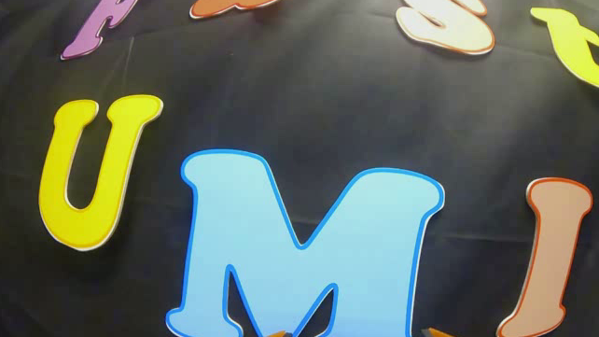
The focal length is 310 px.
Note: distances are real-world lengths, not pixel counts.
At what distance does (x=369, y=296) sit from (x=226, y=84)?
1.289 ft

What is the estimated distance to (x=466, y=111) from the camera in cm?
36.6

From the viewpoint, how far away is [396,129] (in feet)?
1.225

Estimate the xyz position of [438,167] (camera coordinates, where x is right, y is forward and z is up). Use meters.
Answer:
(0.177, 0.350, 0.005)

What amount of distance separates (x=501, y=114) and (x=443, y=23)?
214mm

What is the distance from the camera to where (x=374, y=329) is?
0.299 m

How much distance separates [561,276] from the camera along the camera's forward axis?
28.9 centimetres

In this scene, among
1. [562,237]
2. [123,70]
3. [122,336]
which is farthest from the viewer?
[123,70]

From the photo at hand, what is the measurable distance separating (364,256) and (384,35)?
38.4 centimetres

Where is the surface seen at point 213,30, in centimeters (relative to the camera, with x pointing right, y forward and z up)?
(-16.9, 47.6, 28.9)

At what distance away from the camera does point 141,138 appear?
0.430 meters

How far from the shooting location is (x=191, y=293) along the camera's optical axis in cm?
34.6

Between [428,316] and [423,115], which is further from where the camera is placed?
[423,115]

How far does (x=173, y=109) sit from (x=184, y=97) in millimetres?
27

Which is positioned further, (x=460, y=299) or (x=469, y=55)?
(x=469, y=55)

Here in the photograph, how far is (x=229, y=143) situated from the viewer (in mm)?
403

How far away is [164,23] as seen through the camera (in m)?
0.505

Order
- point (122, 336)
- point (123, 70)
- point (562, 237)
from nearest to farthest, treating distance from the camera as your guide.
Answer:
point (562, 237), point (122, 336), point (123, 70)

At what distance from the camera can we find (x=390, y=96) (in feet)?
1.276

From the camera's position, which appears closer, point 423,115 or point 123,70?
point 423,115

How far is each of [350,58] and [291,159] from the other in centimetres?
19.8

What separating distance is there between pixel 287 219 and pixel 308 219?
0.082 ft

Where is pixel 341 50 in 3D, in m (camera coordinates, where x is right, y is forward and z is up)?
(0.055, 0.423, 0.208)
